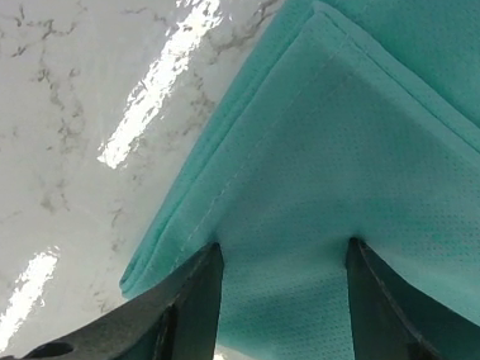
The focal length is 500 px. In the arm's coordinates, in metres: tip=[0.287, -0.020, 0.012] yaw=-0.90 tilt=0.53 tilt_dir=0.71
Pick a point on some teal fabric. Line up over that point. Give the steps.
Teal fabric: at (461, 95)
Going straight down, the gripper lands at: (281, 256)
Offset right in the picture: about 0.049 m
Offset up in the picture: about 0.048 m
Picture right, in the arm's axes = (cos(yaw), sin(yaw)) = (cos(-0.90), sin(-0.90)) = (0.622, -0.783)
Picture up, in the arm's axes = (-sin(yaw), cos(yaw)) = (0.783, 0.622)
Move = offset right * picture right + offset up * picture up = 0.049 * (0.622, -0.783) + 0.048 * (0.783, 0.622) = (0.068, -0.009) m
Goal = tip + move = (0.287, -0.020) + (0.068, -0.009) = (0.355, -0.029) m
Distance to move = sqrt(0.068^2 + (-0.009)^2) = 0.069 m
Already lined up (within 0.02 m)? 0.069 >= 0.02, so no
